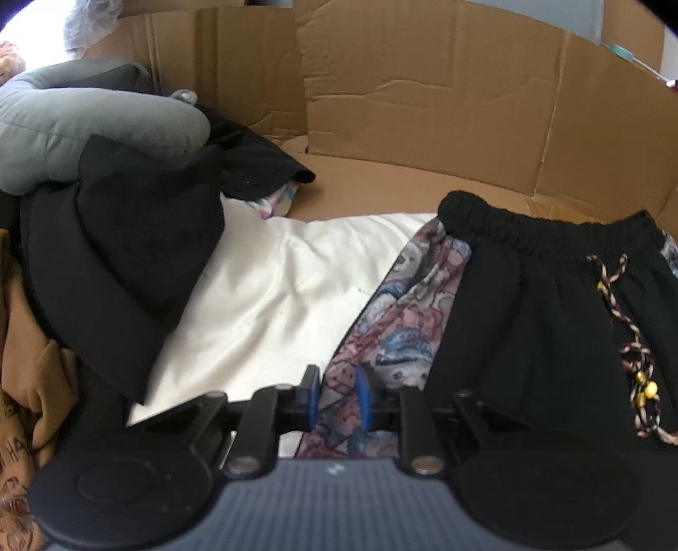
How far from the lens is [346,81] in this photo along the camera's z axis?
293 millimetres

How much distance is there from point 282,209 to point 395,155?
15.8 cm

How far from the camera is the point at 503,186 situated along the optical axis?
1.154 feet

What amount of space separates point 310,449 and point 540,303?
16.3 centimetres

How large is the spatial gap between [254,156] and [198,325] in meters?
0.20

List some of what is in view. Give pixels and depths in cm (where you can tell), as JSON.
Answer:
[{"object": "tan garment", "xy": [30, 360]}, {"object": "grey pillow", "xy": [85, 127]}, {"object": "shorts", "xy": [530, 305], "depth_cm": 17.3}, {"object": "cardboard wall", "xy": [424, 98], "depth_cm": 28.3}, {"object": "white sheet", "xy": [271, 288], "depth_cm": 19.5}, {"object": "braided drawstring", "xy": [636, 356]}]

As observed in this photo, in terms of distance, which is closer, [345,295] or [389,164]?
[345,295]

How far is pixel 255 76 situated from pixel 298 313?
1.043 feet

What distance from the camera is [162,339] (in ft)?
0.52

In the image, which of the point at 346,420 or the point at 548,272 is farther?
the point at 548,272

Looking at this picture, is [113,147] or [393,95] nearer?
[113,147]

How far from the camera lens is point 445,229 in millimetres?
200

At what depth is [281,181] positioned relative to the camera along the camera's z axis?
0.29 metres

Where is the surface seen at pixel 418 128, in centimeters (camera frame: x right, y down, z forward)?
(9.1, -19.0, 31.4)

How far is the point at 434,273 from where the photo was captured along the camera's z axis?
0.607ft

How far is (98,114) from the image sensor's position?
0.467ft

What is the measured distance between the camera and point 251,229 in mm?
219

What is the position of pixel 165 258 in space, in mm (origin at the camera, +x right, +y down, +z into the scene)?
(-100, -21, 160)
